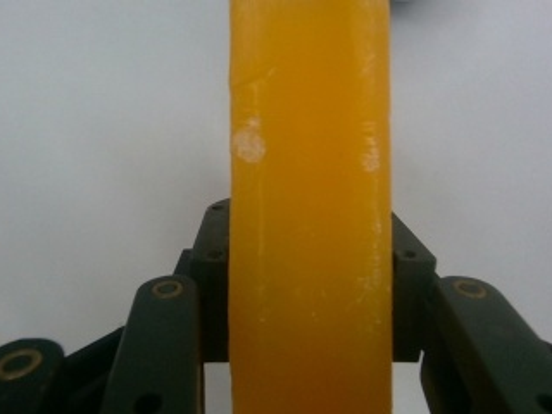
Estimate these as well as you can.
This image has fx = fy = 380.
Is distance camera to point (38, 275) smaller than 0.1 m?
No.
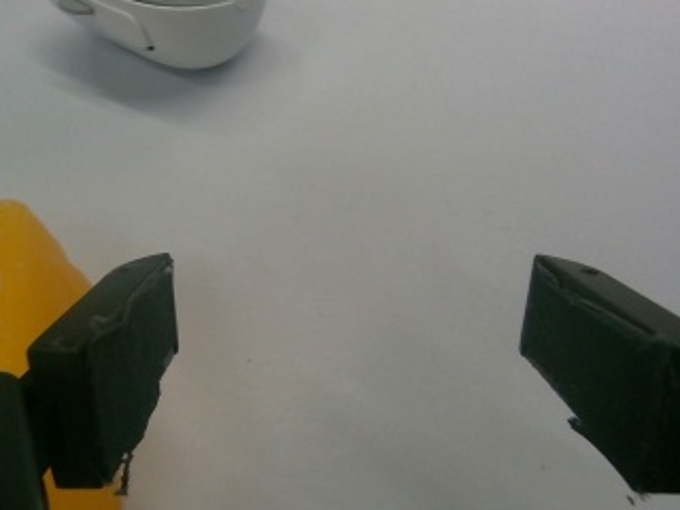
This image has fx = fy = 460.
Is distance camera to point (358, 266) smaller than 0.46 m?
Yes.
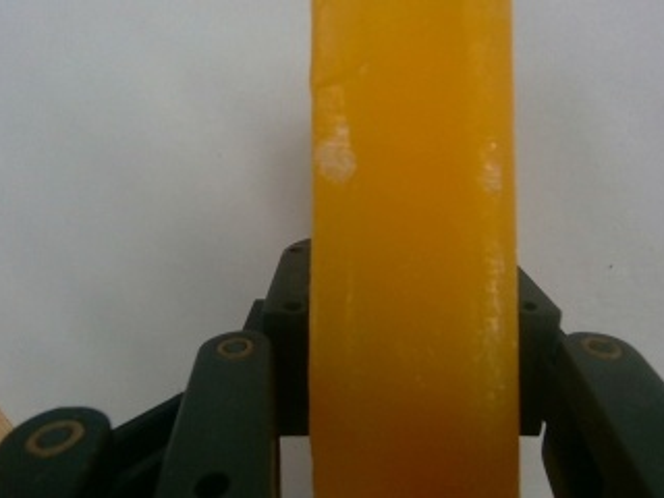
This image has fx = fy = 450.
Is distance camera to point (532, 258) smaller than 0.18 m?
Yes.
